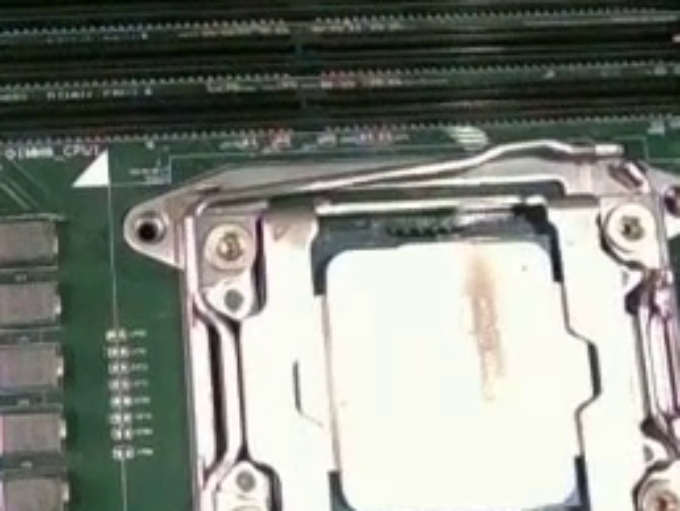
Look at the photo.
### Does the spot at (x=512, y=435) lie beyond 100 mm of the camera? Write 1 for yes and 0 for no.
1

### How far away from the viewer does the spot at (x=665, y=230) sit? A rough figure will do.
approximately 194 mm

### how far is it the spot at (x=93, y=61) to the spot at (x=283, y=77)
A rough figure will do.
approximately 34 mm

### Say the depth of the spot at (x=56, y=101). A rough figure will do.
approximately 175 mm

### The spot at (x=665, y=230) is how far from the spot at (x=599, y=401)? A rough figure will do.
approximately 33 mm

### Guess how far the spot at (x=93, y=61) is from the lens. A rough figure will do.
approximately 177 mm

